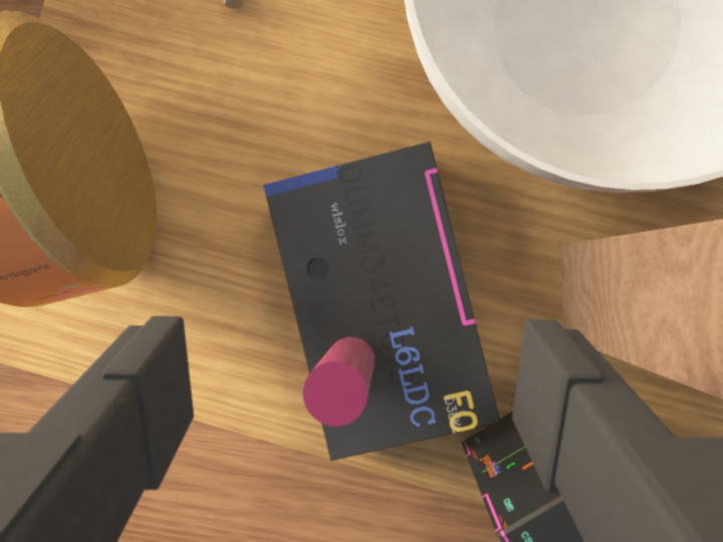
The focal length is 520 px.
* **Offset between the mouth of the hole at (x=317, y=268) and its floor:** 0.003m
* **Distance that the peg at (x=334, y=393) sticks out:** 0.049m
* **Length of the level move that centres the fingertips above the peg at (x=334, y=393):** 0.013m
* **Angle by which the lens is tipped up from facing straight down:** 4°
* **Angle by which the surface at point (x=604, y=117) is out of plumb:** 61°
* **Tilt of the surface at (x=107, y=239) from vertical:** 0°
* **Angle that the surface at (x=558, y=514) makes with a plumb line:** 90°
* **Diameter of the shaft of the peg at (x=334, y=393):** 0.016m
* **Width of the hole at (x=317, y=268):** 0.008m
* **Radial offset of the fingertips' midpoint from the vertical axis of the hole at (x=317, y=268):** 0.028m
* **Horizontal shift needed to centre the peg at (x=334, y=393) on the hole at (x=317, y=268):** 0.034m
